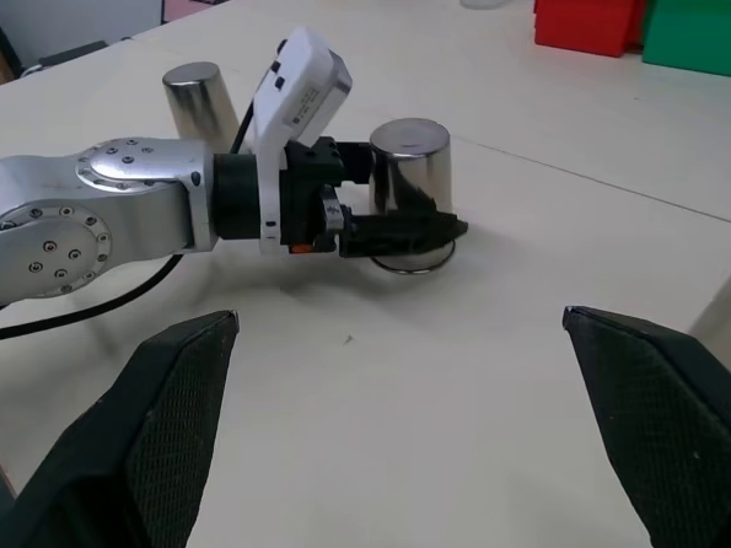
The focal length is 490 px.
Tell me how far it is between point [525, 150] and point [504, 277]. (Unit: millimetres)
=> Roughly 156 mm in a straight line.
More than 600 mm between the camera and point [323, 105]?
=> no
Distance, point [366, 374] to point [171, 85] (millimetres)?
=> That's roughly 280 mm.
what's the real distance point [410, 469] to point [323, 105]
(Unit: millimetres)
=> Just about 175 mm.
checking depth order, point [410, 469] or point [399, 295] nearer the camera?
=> That would be point [410, 469].
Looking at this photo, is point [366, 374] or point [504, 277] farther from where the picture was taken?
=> I think point [504, 277].
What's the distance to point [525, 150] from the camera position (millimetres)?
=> 407 mm or so.
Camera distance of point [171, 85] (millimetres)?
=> Looks like 376 mm.
